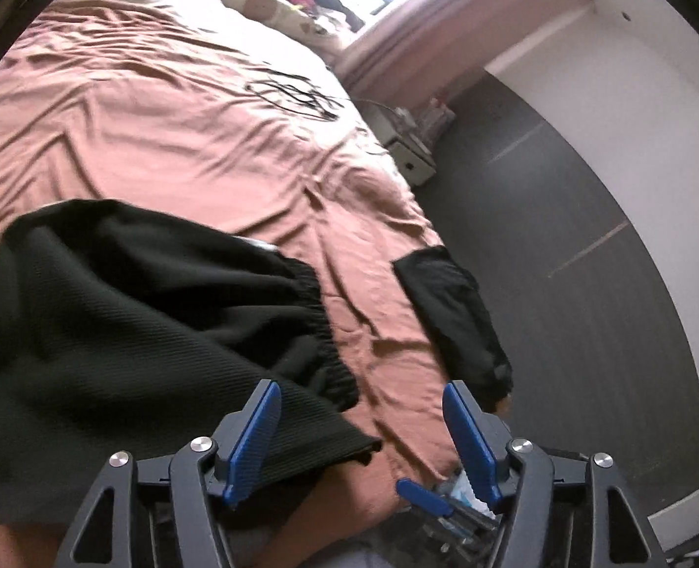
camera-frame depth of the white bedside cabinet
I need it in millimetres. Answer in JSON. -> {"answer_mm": 1492}
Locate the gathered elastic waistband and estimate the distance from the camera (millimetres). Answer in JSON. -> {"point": [327, 337], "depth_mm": 291}
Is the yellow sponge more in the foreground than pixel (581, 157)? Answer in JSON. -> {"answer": null}
